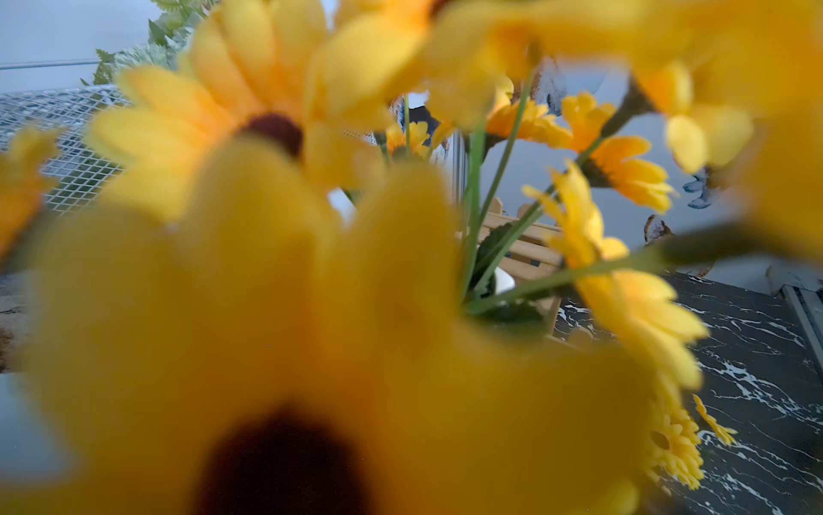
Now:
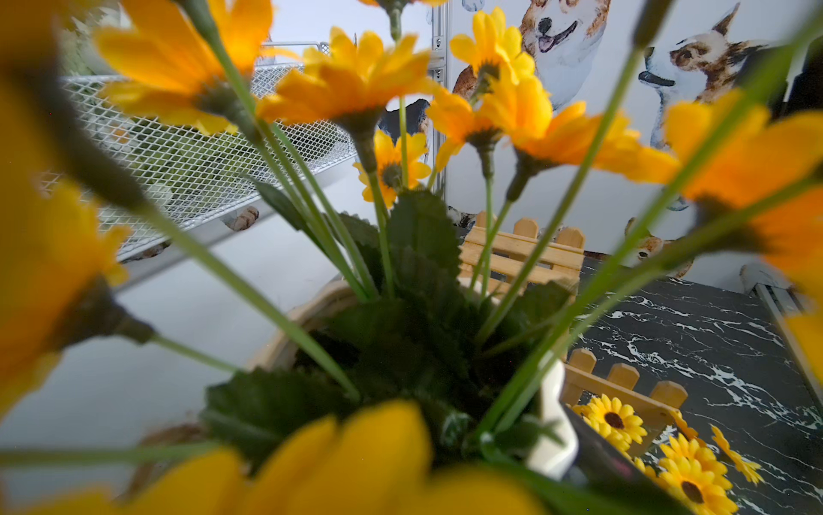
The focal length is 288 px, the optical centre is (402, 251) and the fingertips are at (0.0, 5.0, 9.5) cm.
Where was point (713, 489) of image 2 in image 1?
[680, 439]
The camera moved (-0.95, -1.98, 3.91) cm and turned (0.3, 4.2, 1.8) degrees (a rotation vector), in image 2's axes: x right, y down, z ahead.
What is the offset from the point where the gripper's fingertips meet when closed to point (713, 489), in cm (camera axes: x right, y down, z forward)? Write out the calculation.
In image 1: (680, 439)
Lens distortion: small
Without the rotation = (680, 439) rotated by (-0.3, -4.2, -1.8) degrees = (648, 421)
Shift in y = 421 - 489 = -68 px
Pixels from centre = 421 - 251 = 170 px
Depth = (focal length · move down - pixels from centre · move ahead) / shift = (288 · (-1.98) - 170 · 3.91) / (-68) = (-570.24 - 664.7) / (-68) = -1234.94 / (-68) = 18.2 cm
Right of the camera ≈ 19.7 cm
Down from the camera ≈ 14.0 cm
From the fingertips = (right, down, depth) - fingertips = (19.7, 14.0, 18.2) - (0.0, 5.0, 9.5) = (19.7, 9.0, 8.7) cm
Between the fingers? no
